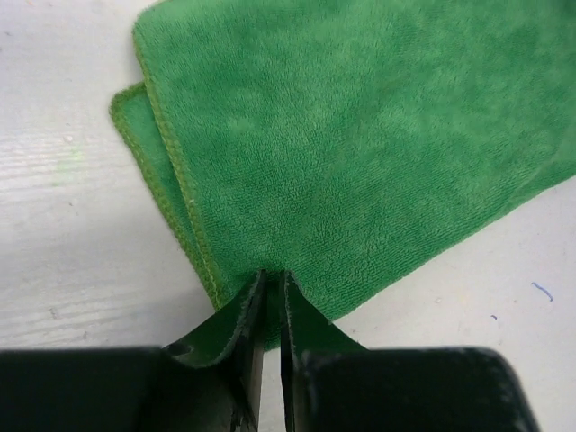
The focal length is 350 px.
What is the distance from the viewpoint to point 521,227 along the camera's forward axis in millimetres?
220

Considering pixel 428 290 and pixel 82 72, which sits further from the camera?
pixel 428 290

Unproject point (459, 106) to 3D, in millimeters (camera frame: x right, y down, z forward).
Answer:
(87, -59, 183)

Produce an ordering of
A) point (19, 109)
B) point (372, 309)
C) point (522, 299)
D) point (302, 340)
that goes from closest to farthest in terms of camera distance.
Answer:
point (302, 340), point (19, 109), point (372, 309), point (522, 299)

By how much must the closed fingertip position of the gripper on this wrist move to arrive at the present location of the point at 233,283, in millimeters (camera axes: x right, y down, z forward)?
(-18, 3, 2)

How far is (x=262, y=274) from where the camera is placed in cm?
14.0

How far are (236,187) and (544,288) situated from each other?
0.706ft

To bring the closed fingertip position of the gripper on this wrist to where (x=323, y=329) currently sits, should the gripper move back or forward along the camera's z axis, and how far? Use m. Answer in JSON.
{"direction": "back", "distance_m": 0.062}

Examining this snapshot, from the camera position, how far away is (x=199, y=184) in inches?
5.61

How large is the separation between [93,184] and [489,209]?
18.6 centimetres

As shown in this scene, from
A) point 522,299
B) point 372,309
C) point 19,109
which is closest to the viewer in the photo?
point 19,109

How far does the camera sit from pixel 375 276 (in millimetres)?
163

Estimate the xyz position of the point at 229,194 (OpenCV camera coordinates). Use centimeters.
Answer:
(-2.6, -1.0, 14.6)

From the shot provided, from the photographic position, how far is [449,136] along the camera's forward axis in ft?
0.585

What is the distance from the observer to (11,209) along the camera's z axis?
13.3 cm

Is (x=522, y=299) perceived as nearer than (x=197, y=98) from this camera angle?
No

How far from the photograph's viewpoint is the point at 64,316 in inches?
5.48

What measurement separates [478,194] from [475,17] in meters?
0.096

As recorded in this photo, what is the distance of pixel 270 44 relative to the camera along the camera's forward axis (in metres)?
0.148

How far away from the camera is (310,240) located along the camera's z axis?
0.157 metres

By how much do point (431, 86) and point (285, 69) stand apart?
0.258 ft

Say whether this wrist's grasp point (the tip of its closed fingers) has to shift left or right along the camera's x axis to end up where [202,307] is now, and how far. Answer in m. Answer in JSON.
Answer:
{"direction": "left", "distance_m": 0.033}

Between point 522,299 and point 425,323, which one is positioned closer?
point 425,323

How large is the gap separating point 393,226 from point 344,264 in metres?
0.030

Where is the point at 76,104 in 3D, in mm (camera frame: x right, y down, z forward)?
(-87, -46, 138)

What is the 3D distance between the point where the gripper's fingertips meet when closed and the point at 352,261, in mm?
37

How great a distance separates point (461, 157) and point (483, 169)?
1.5 centimetres
